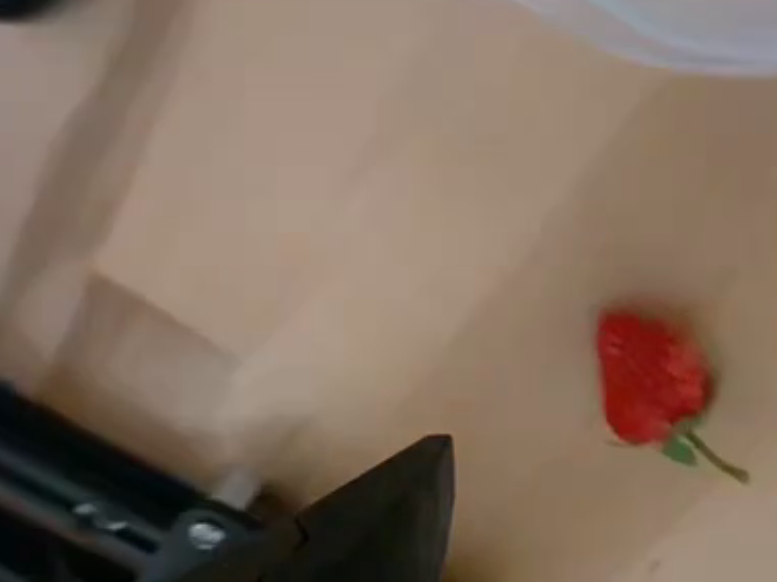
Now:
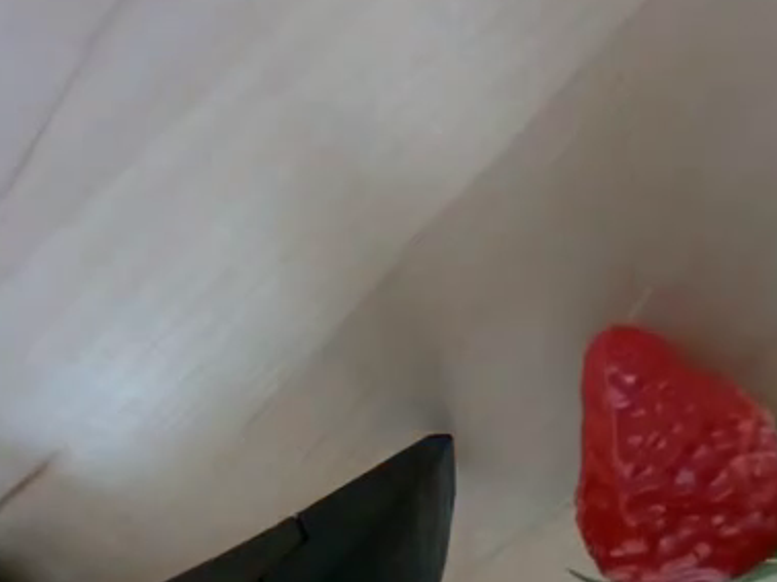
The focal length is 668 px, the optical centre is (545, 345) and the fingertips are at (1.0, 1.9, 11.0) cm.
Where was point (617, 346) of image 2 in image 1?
[610, 326]
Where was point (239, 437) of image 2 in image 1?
[410, 398]
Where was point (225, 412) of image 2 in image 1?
[402, 385]
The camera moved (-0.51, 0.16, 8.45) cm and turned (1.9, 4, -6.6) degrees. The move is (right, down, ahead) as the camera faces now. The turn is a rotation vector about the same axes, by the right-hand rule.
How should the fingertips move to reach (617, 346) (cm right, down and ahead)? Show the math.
In image 1: (610, 326)
Lens distortion: small
Corrected for the turn = (610, 326) rotated by (-1.9, -4, 6.6) degrees = (564, 353)
Disparity in x = 564 - 617 = -53 px
Pixels from centre = 564 - 545 = 19 px
Depth = (focal length · move right - pixels from centre · move ahead) / disparity = (668 · (-0.51) - 19 · 8.45) / (-53) = (-340.68 - 160.55) / (-53) = -501.23 / (-53) = 9.5 cm
Right of the camera = (x - centre x) · depth / focal length = (617 - 545) · 9.5 / 668 = 1.0 cm
Down from the camera = (y - centre y) · depth / focal length = (346 - 345) · 9.5 / 668 = 0.0 cm
From the fingertips = (right, down, depth) - fingertips = (1.0, 0.0, 9.5) - (1.0, 1.9, 11.0) = (0.0, -1.9, -1.5) cm
Would closing now pinch that exact spot? no
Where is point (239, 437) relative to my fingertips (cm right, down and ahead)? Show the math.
In image 1: (410, 398)
Lens distortion: small
Corrected for the turn = (410, 398) rotated by (-1.9, -4, 6.6) degrees = (354, 402)
Disparity in x = 354 - 239 = 115 px
Pixels from centre = 354 - 545 = -191 px
Depth = (focal length · move right - pixels from centre · move ahead) / disparity = (668 · (-0.51) - (-191) · 8.45) / 115 = (-340.68 - (-1613.95)) / 115 = 1273.27 / 115 = 11.1 cm
Right of the camera = (x - centre x) · depth / focal length = (239 - 545) · 11.1 / 668 = -5.1 cm
Down from the camera = (y - centre y) · depth / focal length = (437 - 345) · 11.1 / 668 = 1.5 cm
From the fingertips = (right, down, depth) - fingertips = (-5.1, 1.5, 11.1) - (1.0, 1.9, 11.0) = (-6.1, -0.4, 0.1) cm
Would closing now pinch that exact spot? no
